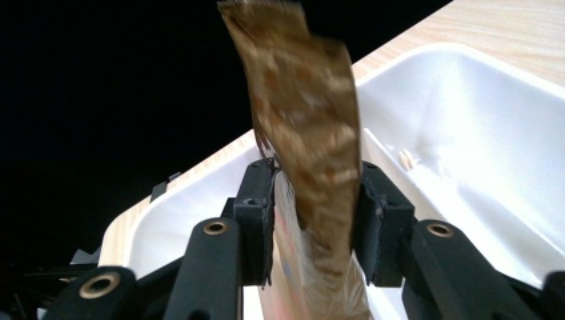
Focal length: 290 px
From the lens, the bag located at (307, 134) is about 3 inches away.
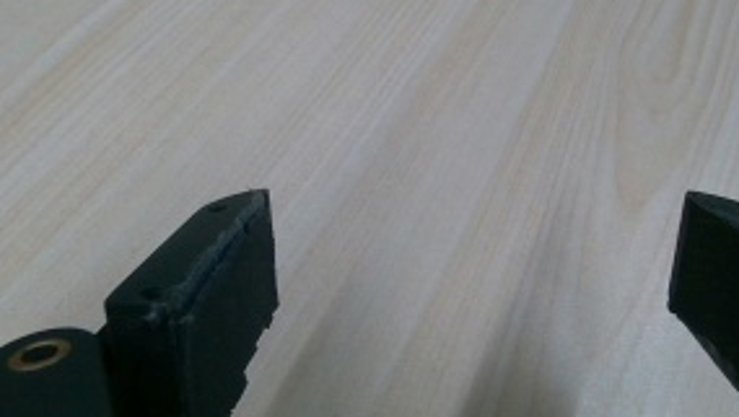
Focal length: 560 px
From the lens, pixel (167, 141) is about 6 inches away.
